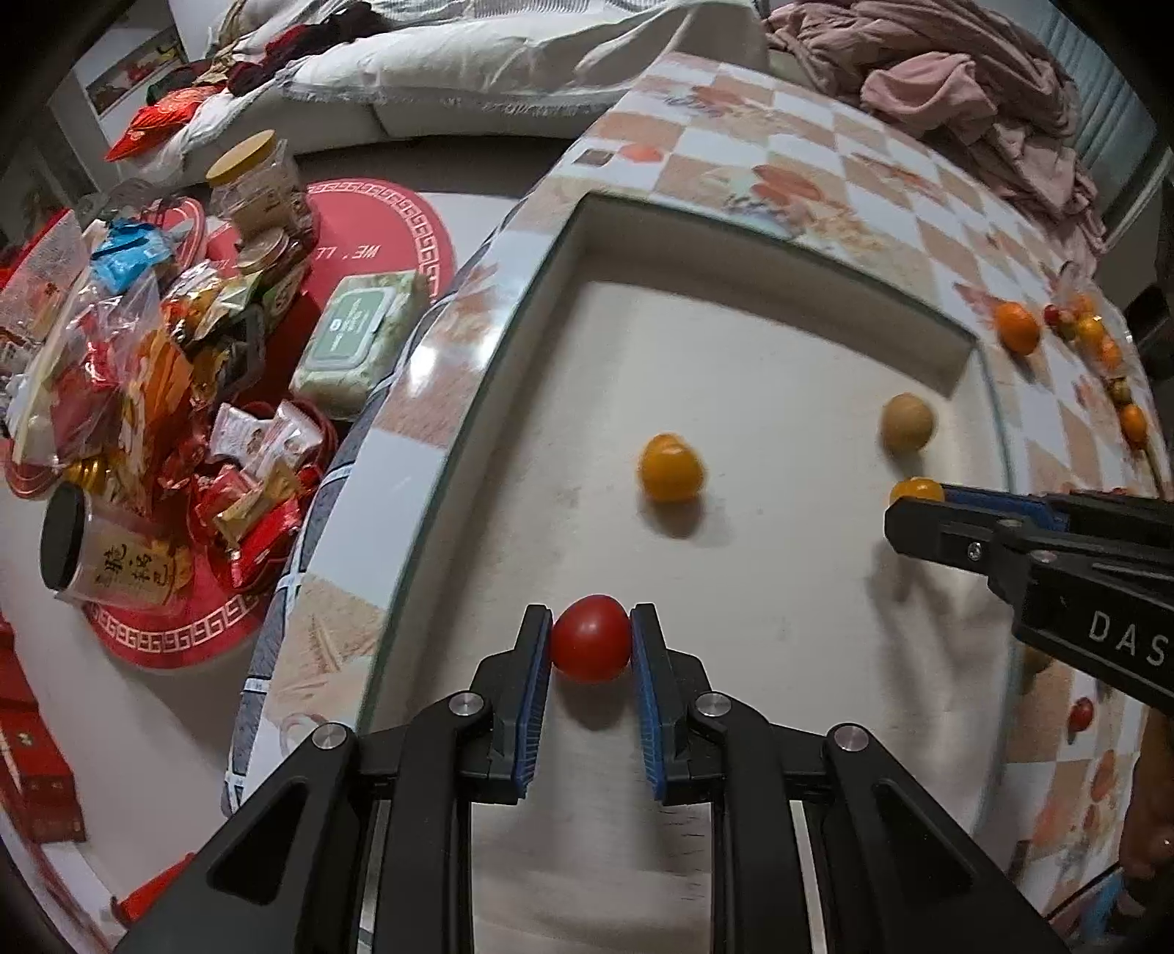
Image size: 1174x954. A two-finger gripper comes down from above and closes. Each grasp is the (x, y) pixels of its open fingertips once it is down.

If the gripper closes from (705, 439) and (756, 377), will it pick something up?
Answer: No

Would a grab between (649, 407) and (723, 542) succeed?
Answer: Yes

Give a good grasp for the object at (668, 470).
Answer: [[608, 455], [725, 512]]

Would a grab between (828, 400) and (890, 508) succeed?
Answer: No

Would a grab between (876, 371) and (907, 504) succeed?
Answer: Yes

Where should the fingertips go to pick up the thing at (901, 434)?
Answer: [[847, 423], [938, 443]]

